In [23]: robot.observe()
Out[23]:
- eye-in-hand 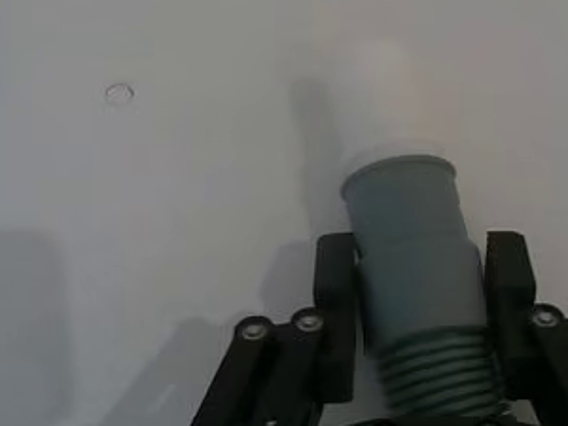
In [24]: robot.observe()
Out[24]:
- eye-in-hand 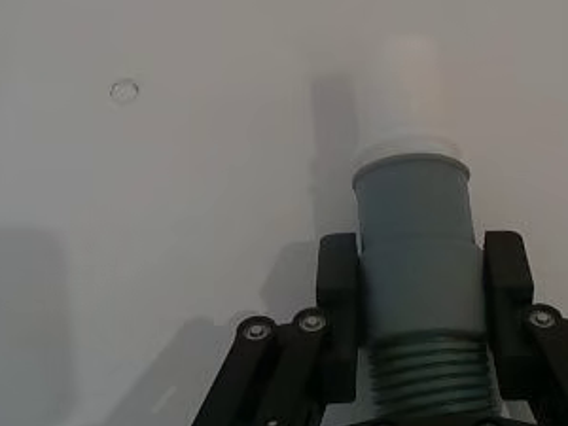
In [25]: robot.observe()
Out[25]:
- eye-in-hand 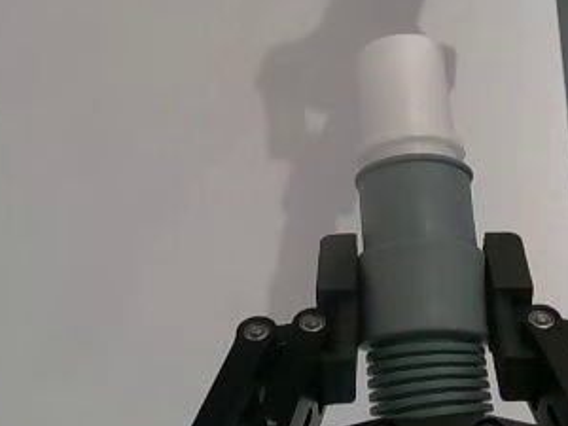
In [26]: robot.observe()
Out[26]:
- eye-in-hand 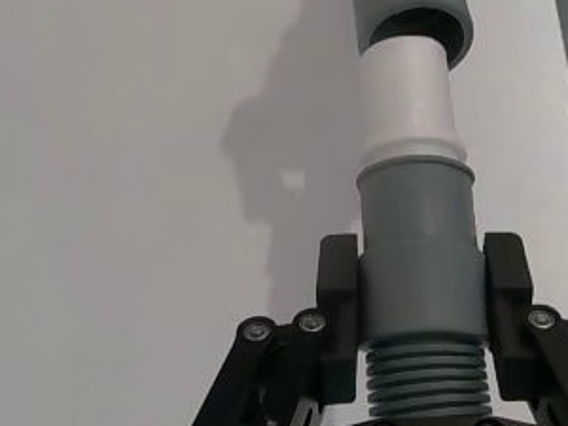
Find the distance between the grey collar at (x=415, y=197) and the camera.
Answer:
~17.1 centimeters
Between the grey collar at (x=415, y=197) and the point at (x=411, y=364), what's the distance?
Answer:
~3.8 centimeters
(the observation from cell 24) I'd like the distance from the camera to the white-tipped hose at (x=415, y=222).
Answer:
~16.1 centimeters
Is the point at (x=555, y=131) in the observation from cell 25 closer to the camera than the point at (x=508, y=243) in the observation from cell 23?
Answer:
No
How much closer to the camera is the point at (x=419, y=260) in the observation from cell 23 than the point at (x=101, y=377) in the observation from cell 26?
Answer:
16.6 centimeters
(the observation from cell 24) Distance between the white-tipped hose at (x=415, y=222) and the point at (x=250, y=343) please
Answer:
~4.3 centimeters
